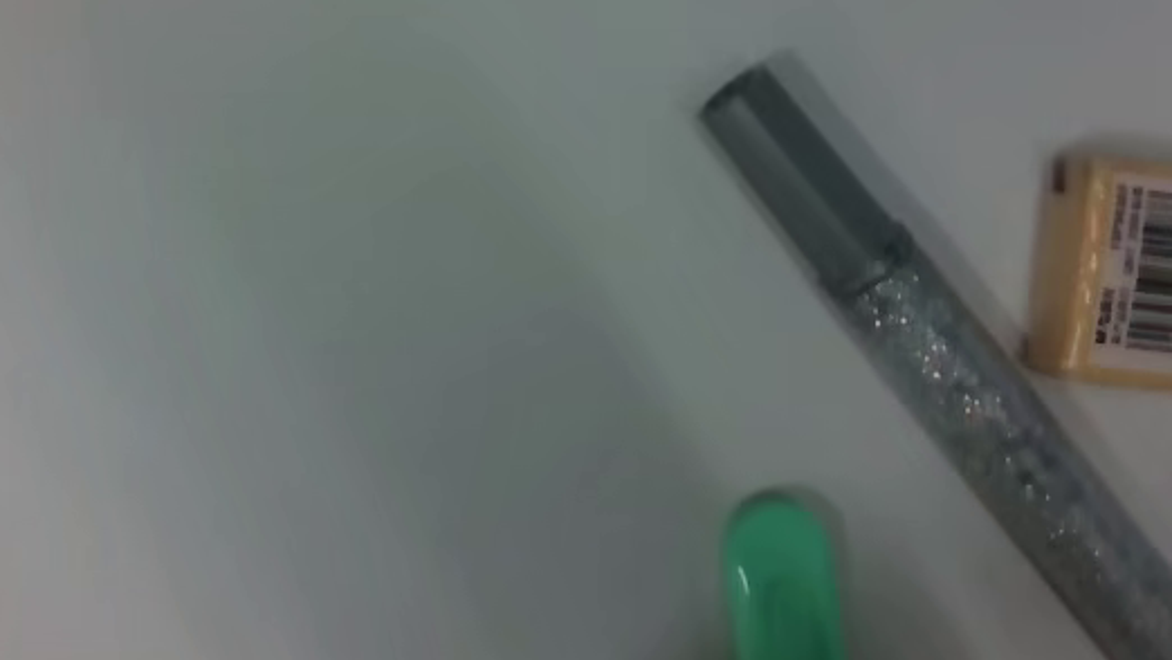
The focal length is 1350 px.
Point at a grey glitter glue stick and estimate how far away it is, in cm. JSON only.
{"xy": [930, 346], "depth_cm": 18.5}
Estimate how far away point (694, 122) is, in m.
0.192
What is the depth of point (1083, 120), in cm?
19.8
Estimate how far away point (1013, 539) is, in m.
0.198
